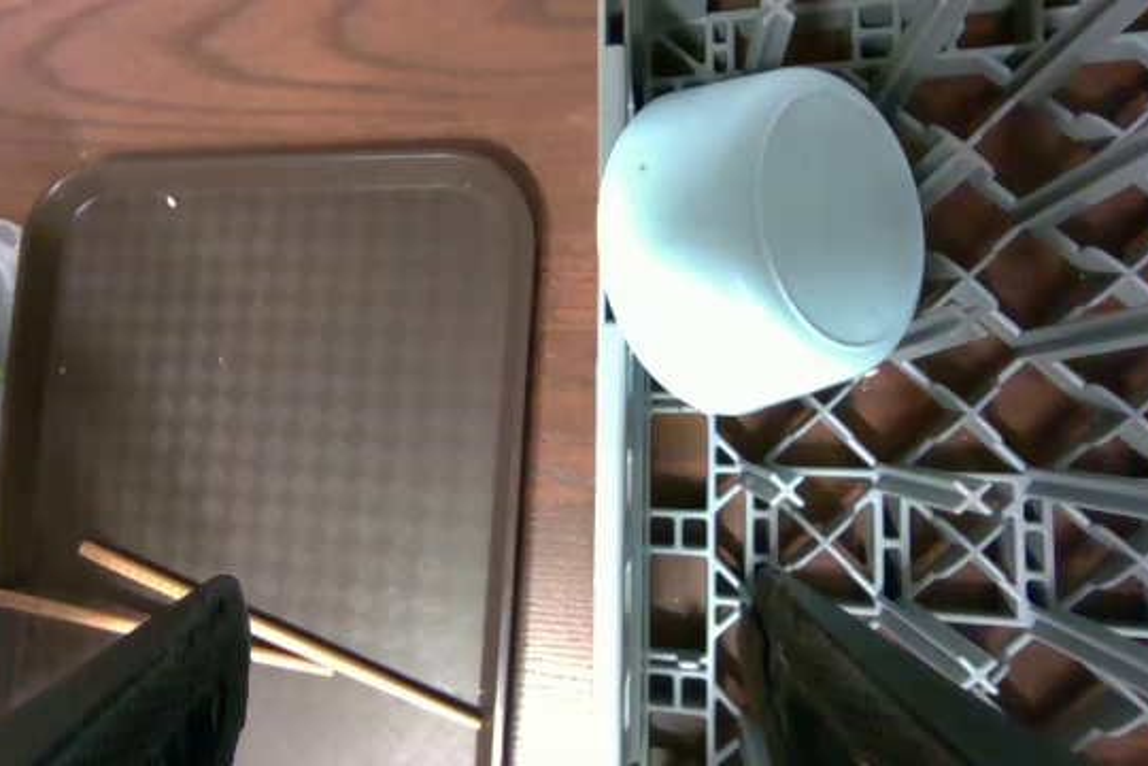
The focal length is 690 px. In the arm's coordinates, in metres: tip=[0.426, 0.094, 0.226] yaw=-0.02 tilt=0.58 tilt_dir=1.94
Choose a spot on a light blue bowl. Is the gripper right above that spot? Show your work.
Light blue bowl: pixel (762, 235)
Going straight down, the gripper lands at: (587, 529)
Error right in the image ≈ 0.054 m
Error up in the image ≈ 0.087 m
Image right, in the arm's axes = (cos(yaw), sin(yaw)) = (cos(-0.02), sin(-0.02)) = (1.000, -0.020)
Image up, in the arm's axes = (-sin(yaw), cos(yaw)) = (0.020, 1.000)
Move = error right * image right + error up * image up = 0.054 * (1.000, -0.020) + 0.087 * (0.020, 1.000) = (0.056, 0.086) m
Goal = tip + move = (0.426, 0.094) + (0.056, 0.086) = (0.482, 0.180) m
Length of the move = sqrt(0.056^2 + 0.086^2) = 0.103 m
Lined up (within 0.02 m)? 0.103 >= 0.02, so no
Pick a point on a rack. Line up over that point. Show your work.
Rack: pixel (630, 556)
Going straight down, the gripper lands at: (587, 529)
Error right in the image ≈ 0.012 m
Error up in the image ≈ -0.012 m
Image right, in the arm's axes = (cos(yaw), sin(yaw)) = (cos(-0.02), sin(-0.02)) = (1.000, -0.020)
Image up, in the arm's axes = (-sin(yaw), cos(yaw)) = (0.020, 1.000)
Move = error right * image right + error up * image up = 0.012 * (1.000, -0.020) + (-0.012) * (0.020, 1.000) = (0.012, -0.012) m
Goal = tip + move = (0.426, 0.094) + (0.012, -0.012) = (0.438, 0.082) m
Length of the move = sqrt(0.012^2 + (-0.012)^2) = 0.017 m
Lined up already (within 0.02 m)? 0.017 < 0.02, so yes
